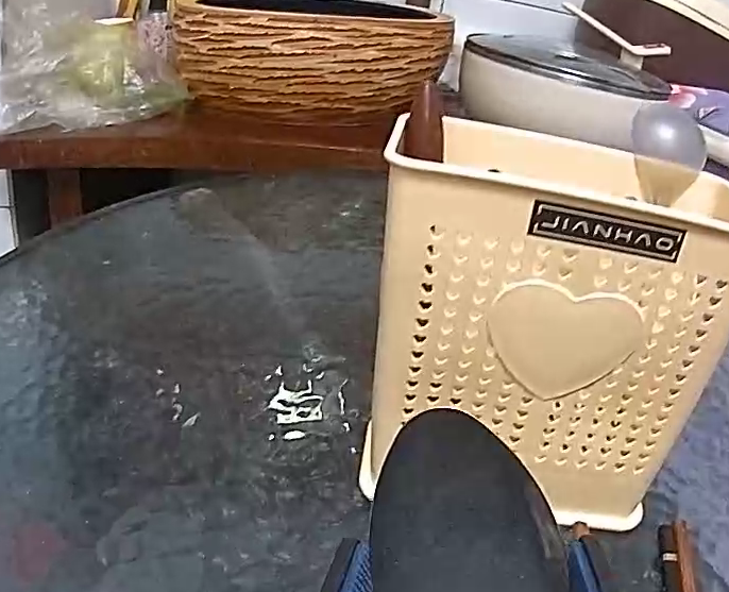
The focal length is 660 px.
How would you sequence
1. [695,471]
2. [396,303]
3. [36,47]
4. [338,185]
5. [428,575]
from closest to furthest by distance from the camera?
[428,575] → [396,303] → [695,471] → [338,185] → [36,47]

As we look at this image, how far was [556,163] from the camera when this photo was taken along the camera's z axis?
0.850ft

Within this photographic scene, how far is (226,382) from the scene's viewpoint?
34.9cm

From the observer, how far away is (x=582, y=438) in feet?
0.81

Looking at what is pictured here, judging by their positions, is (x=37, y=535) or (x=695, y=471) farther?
(x=695, y=471)

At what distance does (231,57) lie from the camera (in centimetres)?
72.6

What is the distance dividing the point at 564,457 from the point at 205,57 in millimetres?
667

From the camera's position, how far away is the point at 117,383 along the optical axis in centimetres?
34.1

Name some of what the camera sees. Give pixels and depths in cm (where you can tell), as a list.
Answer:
- brown wooden utensil (423, 123): 25.1 cm
- cream perforated utensil holder (561, 319): 21.9 cm
- white pot (561, 80): 70.5 cm
- metal spoon (463, 553): 10.7 cm
- round glass table (83, 437)
- woven basin (310, 54): 70.9 cm

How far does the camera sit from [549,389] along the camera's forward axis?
236 mm

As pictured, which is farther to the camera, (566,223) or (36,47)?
(36,47)

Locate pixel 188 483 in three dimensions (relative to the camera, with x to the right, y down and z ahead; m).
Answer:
(-0.082, 0.082, 0.282)

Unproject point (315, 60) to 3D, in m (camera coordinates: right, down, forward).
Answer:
(-0.063, -0.270, 0.714)

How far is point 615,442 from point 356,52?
0.59m

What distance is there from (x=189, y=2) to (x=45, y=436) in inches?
25.42

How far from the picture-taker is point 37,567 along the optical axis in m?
0.23

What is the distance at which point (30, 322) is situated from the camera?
0.38m

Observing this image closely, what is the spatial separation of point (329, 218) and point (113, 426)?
0.962 feet
